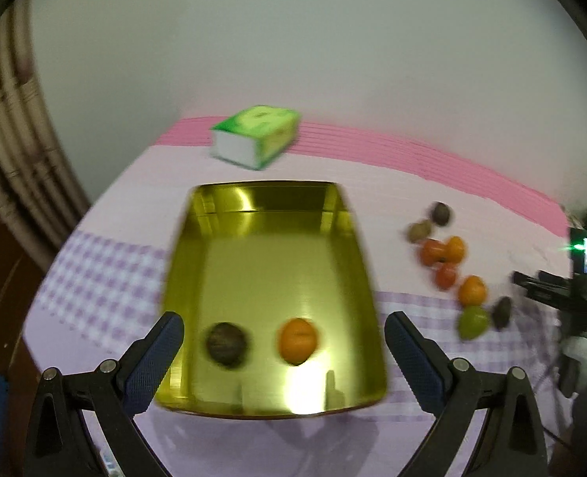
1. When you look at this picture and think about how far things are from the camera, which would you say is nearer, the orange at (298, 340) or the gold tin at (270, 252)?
orange
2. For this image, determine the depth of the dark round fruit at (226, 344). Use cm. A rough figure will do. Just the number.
18
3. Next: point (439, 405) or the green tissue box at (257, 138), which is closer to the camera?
point (439, 405)
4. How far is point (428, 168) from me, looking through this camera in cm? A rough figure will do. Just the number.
42
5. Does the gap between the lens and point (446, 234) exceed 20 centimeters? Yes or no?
Yes.
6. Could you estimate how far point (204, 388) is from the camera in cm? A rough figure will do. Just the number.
17
